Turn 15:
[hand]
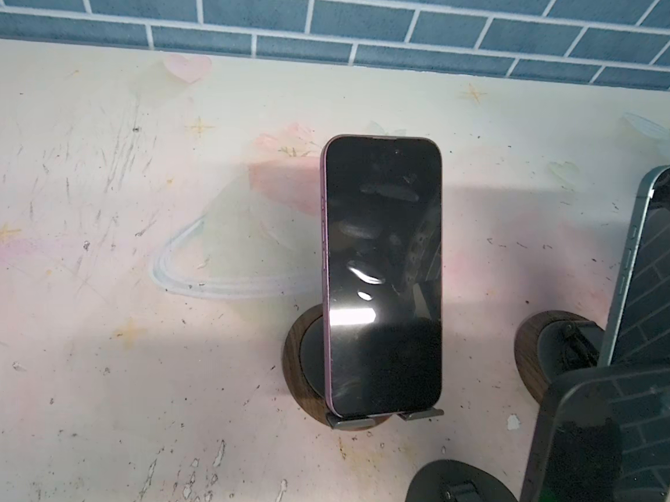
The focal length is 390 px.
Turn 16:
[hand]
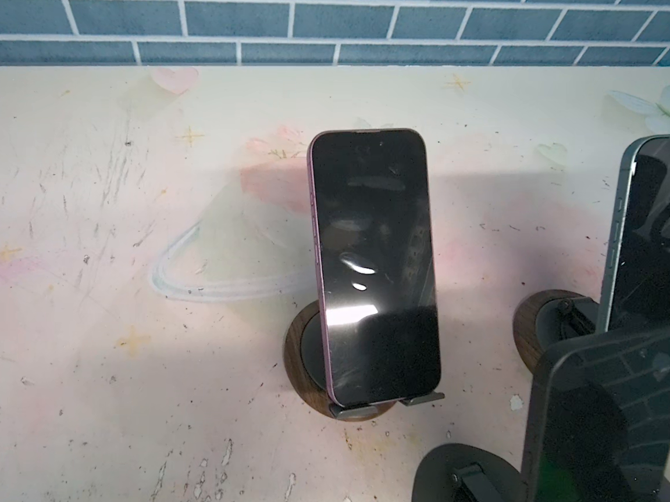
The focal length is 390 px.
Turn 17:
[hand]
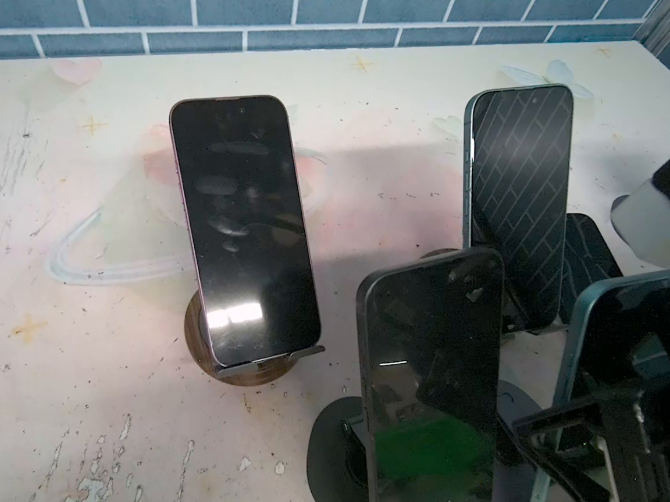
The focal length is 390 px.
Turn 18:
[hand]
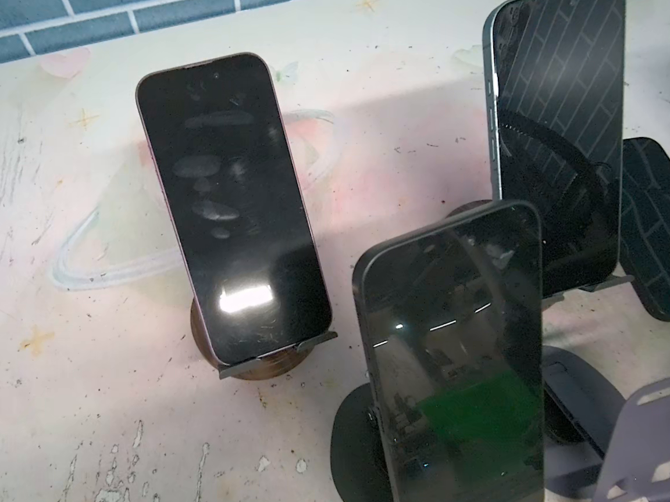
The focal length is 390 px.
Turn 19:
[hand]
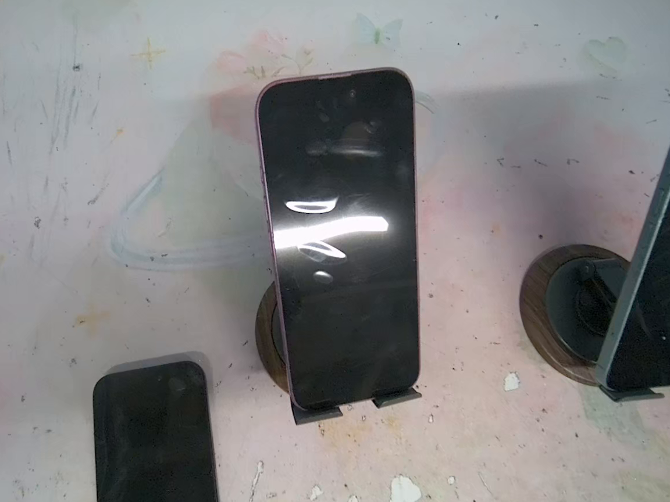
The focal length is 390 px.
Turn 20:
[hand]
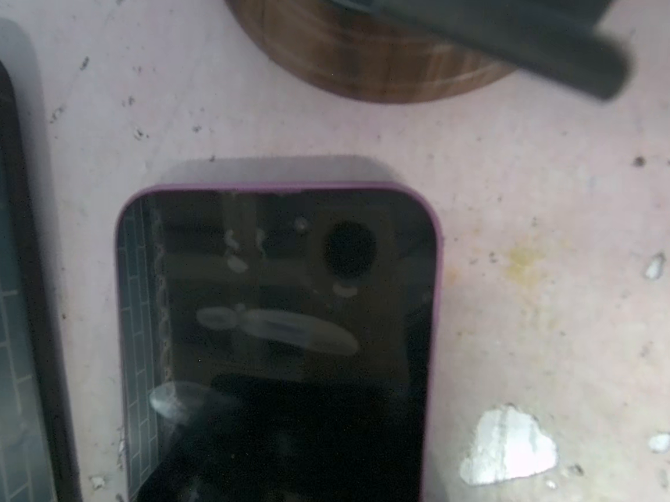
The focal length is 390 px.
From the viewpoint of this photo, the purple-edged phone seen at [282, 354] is 8.3 centimetres away.
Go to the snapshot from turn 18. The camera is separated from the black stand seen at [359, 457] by 22.7 centimetres.
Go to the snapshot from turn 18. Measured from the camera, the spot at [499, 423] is 16.5 centimetres away.
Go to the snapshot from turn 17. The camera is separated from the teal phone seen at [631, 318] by 19.9 centimetres.
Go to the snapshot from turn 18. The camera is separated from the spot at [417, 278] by 13.8 centimetres.
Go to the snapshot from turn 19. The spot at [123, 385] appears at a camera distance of 22.6 centimetres.
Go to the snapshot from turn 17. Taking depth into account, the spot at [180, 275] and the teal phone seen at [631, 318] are 28.7 centimetres apart.
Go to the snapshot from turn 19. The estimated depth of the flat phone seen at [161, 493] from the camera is 20.7 centimetres.
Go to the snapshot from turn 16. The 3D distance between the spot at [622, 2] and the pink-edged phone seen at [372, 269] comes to 56.4 centimetres.
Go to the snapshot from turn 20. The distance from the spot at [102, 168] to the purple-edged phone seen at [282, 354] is 6.3 centimetres.
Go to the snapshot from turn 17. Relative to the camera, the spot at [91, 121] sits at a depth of 39.7 centimetres.
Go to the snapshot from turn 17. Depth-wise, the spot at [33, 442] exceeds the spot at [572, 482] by 5.4 centimetres.
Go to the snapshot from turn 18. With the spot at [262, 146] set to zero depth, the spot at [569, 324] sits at 7.5 centimetres.
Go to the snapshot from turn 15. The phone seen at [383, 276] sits 22.8 centimetres from the camera.
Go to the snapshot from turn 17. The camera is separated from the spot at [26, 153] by 35.7 centimetres.
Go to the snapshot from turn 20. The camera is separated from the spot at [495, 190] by 9.2 centimetres.
